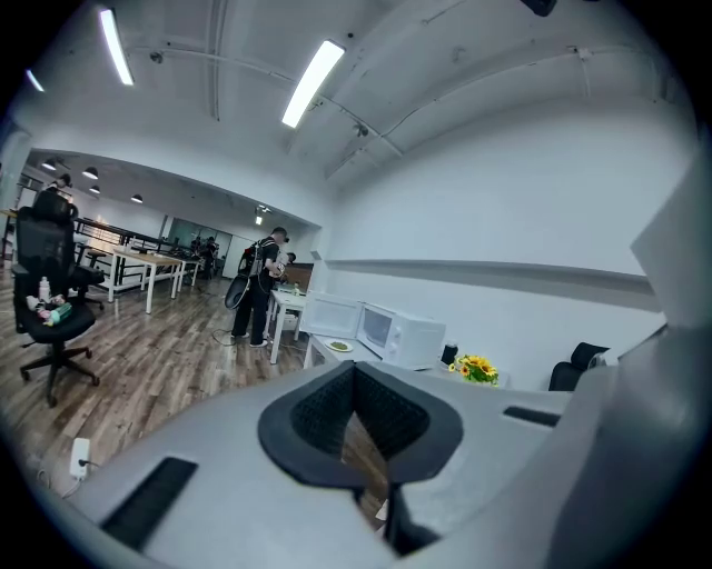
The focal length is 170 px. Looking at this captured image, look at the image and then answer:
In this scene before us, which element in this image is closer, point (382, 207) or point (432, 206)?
point (432, 206)

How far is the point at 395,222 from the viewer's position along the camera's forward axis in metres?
1.926

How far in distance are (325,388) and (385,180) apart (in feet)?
8.930

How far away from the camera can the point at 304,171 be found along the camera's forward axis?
290.7 centimetres

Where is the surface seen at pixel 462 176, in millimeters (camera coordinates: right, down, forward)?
(1025, -1025, 1301)

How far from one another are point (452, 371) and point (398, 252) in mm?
1383

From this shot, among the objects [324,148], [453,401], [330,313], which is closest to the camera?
[453,401]

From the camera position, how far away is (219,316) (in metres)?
2.547

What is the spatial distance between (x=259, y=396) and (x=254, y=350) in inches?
93.01

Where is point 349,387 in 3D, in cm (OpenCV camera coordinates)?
(-0.4, 6.7, 9.7)

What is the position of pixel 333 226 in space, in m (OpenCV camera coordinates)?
(-0.454, -1.152, 3.319)

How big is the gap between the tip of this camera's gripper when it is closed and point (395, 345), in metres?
0.653

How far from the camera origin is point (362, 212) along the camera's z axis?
100.86 inches

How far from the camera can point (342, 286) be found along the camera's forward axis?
2834 millimetres

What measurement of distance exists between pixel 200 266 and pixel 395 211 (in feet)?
18.502

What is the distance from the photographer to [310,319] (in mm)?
955

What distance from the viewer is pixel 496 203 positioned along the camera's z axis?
1.036 m

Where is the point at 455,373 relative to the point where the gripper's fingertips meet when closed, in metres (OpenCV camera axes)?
(0.425, 0.344, 0.505)

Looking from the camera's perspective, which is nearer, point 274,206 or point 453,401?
point 453,401

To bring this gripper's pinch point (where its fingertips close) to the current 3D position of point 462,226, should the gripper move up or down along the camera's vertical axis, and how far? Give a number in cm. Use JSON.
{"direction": "up", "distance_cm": 53.7}

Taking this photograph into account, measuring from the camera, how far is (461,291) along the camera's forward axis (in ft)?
4.316

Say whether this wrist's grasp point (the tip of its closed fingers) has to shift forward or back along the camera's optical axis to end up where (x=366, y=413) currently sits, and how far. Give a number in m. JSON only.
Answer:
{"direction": "back", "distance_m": 0.020}

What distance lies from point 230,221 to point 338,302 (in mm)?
5028

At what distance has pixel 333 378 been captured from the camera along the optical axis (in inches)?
3.44

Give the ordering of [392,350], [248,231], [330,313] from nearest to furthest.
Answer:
1. [392,350]
2. [330,313]
3. [248,231]

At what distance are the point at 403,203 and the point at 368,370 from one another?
2.127 meters
